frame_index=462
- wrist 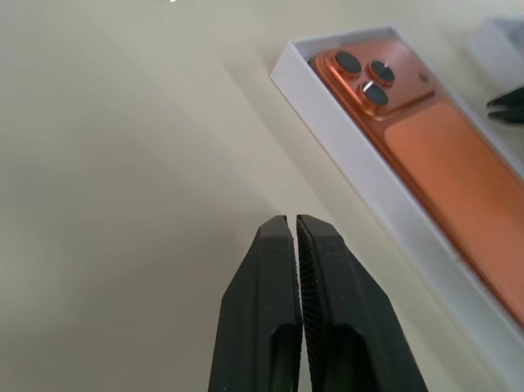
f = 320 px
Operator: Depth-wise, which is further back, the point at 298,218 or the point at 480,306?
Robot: point at 480,306
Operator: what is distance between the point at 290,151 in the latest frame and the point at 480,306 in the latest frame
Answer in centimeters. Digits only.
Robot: 9.2
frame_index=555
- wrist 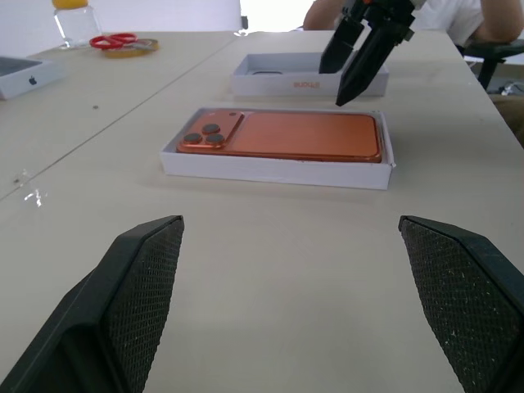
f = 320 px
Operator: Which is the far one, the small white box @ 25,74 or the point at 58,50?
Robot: point at 58,50
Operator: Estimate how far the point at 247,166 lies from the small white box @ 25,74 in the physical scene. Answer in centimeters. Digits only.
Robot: 42.2
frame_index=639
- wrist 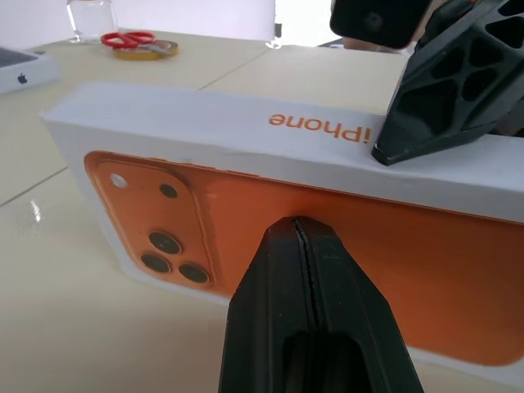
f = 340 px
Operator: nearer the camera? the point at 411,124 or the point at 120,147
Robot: point at 411,124
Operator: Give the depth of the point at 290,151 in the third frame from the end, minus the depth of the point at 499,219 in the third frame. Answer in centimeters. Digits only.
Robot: 5.1
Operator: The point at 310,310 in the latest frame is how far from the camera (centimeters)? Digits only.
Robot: 6.0
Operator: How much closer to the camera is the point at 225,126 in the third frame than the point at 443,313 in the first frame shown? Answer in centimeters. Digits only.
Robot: 2.2
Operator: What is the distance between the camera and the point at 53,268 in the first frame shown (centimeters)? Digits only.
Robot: 8.6
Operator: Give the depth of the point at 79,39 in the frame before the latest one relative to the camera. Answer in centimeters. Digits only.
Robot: 66.8
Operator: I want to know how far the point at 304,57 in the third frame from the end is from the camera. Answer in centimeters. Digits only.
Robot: 14.1
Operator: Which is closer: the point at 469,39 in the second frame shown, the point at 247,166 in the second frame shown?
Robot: point at 247,166 in the second frame shown
